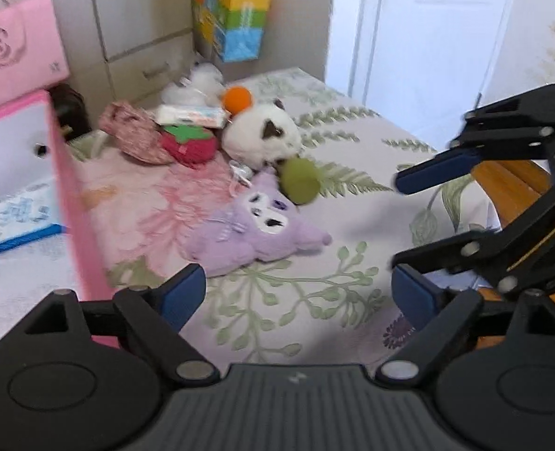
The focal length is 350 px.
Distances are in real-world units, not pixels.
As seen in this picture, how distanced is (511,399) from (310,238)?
25.3cm

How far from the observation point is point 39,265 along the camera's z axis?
29.1cm

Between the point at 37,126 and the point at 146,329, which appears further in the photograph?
the point at 37,126

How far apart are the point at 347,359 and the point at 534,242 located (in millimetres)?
169

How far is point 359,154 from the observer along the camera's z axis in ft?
1.361

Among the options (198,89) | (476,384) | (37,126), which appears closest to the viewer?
(476,384)

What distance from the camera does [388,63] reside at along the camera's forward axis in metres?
0.844

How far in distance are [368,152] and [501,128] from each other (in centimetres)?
24.2

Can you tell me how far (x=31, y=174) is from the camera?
354mm

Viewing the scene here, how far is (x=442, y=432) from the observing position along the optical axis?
1.78 inches

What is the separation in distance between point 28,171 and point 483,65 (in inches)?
60.82

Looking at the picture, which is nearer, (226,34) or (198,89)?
(198,89)

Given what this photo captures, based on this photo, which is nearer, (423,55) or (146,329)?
(146,329)

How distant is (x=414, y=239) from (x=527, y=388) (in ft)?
0.974

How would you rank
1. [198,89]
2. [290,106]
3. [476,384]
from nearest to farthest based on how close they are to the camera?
[476,384], [198,89], [290,106]

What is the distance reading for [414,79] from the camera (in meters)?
0.959

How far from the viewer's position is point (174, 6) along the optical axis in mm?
1002

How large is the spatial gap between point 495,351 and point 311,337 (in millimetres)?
212

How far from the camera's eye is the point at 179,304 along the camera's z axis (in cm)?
12.0

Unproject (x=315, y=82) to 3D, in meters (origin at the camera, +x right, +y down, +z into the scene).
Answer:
(0.062, -0.235, 0.541)

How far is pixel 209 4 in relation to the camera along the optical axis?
0.793 metres

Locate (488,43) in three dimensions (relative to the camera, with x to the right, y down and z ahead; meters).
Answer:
(0.849, -0.713, 1.078)

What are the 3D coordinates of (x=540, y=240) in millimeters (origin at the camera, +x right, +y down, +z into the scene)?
(118, 10, 126)
